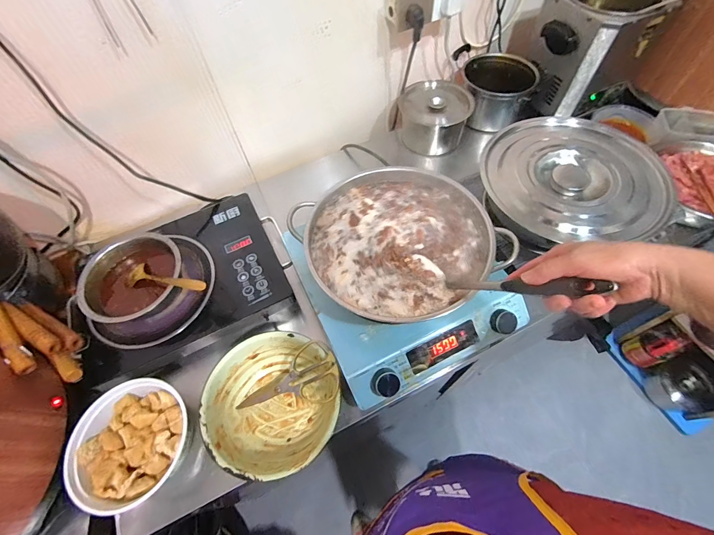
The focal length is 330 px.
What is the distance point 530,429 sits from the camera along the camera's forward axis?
4.166 feet

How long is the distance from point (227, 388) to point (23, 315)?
13.21 inches

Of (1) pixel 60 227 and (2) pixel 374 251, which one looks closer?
(2) pixel 374 251

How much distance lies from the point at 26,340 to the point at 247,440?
365 millimetres

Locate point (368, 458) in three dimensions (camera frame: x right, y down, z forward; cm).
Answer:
(4.2, 69.6, 121.7)

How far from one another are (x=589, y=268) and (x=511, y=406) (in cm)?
118.6

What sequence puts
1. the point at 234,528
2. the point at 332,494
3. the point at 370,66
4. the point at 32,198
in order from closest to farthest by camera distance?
the point at 32,198
the point at 370,66
the point at 234,528
the point at 332,494

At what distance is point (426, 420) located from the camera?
1.26 meters

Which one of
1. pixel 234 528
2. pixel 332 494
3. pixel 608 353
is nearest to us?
pixel 234 528

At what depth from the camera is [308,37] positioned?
69.9 cm

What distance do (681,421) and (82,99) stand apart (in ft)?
6.45

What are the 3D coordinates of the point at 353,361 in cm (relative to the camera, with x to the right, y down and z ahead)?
(-0.6, 14.8, 53.0)

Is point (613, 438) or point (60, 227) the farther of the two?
point (613, 438)

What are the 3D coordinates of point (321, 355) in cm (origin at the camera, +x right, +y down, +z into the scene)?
(-5.7, 14.4, 54.9)

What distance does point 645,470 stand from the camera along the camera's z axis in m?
1.19

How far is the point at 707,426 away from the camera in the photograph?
3.853 ft

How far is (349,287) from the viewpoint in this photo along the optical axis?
20.41 inches

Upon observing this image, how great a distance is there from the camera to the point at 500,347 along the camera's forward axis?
140.1cm

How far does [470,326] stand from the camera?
1.842ft

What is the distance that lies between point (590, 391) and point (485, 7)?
139.3 centimetres

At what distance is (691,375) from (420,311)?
1.35 m

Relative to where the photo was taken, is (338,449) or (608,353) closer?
(338,449)

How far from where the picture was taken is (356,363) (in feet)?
1.74
